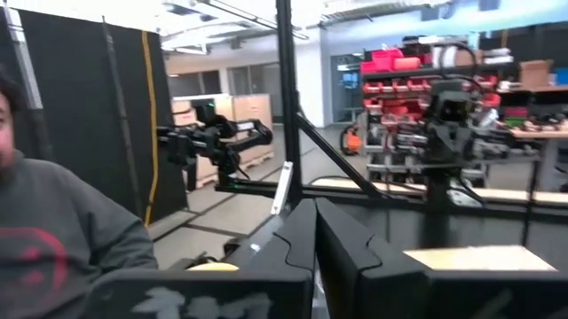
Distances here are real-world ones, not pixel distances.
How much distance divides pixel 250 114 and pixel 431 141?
3.434 meters

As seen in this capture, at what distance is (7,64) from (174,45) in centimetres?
306.6

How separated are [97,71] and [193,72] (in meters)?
2.749

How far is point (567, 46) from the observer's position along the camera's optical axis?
10.523 ft

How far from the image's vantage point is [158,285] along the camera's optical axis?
3.4 centimetres

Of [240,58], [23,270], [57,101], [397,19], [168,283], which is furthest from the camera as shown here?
[240,58]

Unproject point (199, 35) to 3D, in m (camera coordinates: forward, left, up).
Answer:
(4.567, 1.400, 2.003)

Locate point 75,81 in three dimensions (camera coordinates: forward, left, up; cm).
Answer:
(196.0, 146.4, 55.0)

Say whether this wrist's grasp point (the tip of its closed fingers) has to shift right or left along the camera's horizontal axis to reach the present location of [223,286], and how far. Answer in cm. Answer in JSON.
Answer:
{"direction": "left", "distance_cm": 1.8}

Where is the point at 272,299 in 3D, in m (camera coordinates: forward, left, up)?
(0.034, 0.002, -0.017)

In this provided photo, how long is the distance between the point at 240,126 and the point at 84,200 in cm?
48.5

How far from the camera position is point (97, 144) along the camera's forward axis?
2094 millimetres

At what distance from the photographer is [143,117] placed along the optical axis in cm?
238.3

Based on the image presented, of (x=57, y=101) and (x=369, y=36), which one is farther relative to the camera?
(x=369, y=36)

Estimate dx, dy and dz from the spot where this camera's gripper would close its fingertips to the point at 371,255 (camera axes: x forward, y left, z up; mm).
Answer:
(-47, -8, -3)

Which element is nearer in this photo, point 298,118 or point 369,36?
point 298,118

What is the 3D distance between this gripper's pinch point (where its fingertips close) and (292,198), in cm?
68.4

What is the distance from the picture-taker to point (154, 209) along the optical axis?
2.585 meters

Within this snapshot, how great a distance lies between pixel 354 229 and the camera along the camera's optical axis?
0.248ft

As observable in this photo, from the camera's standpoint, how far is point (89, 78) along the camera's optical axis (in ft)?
6.637

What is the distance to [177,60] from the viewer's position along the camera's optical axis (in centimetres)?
454.8

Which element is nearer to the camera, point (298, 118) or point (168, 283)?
point (168, 283)

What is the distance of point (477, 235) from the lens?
533 millimetres

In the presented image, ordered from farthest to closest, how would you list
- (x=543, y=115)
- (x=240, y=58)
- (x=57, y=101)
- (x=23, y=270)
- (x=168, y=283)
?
(x=240, y=58) > (x=543, y=115) > (x=57, y=101) > (x=23, y=270) > (x=168, y=283)

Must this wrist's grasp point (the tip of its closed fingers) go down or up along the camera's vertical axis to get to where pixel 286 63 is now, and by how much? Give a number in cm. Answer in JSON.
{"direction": "up", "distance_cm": 25.9}

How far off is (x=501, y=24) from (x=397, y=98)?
2699 mm

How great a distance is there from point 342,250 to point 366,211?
0.646 m
